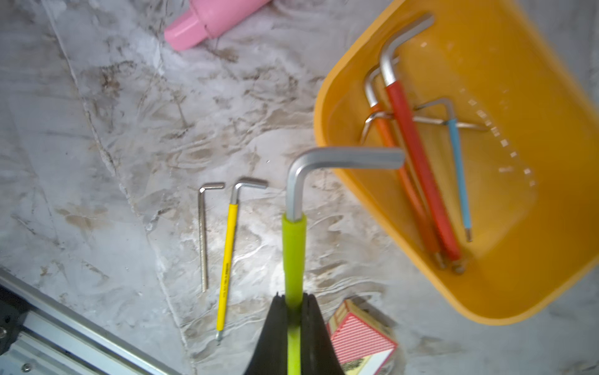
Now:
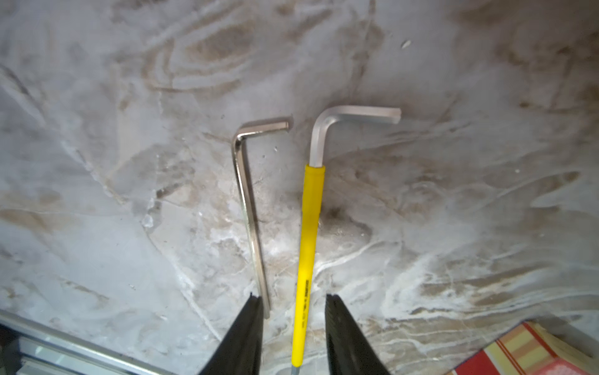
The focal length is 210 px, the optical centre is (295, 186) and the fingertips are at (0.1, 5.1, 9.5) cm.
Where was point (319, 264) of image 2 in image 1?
[236, 257]
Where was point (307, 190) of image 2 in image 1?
[229, 214]
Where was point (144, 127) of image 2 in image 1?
[161, 181]
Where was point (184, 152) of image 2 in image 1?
[176, 193]
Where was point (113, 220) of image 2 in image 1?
[130, 225]
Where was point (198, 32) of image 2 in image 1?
[192, 149]
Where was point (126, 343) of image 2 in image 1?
[107, 317]
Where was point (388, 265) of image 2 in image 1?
[270, 259]
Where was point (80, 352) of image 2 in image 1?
[71, 326]
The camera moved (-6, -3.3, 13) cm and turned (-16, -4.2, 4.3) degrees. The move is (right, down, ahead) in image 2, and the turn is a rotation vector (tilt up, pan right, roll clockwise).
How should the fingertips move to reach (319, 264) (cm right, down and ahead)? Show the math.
Same point in image 1: (236, 257)
Lens distortion: small
Corrected for the turn = (236, 257) rotated by (16, 4.2, -4.3) degrees = (258, 199)
Shift in y = 199 - 264 = -65 px
Pixels from centre = 199 - 186 = 13 px
Depth = (focal length * move down - pixels from centre * move ahead) / shift = (210 * (-3.3) - 13 * 13) / (-65) = (-693 - 169) / (-65) = -862 / (-65) = 13.3 cm
Right of the camera ~ 1.5 cm
Down from the camera ~ 4.6 cm
Offset = (right, down, depth) - fingertips = (1.5, 4.6, 13.3) - (0.1, 5.1, 9.5) = (1.4, -0.5, 3.8) cm
Between the fingers? no
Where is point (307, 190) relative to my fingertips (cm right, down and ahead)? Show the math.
Same point in image 1: (229, 214)
Lens distortion: small
Corrected for the turn = (229, 214) rotated by (16, 4.2, -4.3) degrees = (246, 159)
Shift in x = 246 - 307 = -61 px
Pixels from centre = 246 - 295 = -49 px
Depth = (focal length * move right - pixels from centre * move ahead) / shift = (210 * (-6) - (-49) * 13) / (-61) = (-1260 - (-637)) / (-61) = -623 / (-61) = 10.2 cm
Right of the camera = (x - centre x) * depth / focal length = (307 - 295) * 10.2 / 210 = 0.6 cm
Down from the camera = (y - centre y) * depth / focal length = (190 - 186) * 10.2 / 210 = 0.2 cm
Offset = (right, down, depth) - fingertips = (0.6, 0.2, 10.2) - (0.1, 5.1, 9.5) = (0.5, -4.9, 0.7) cm
Between the fingers? no
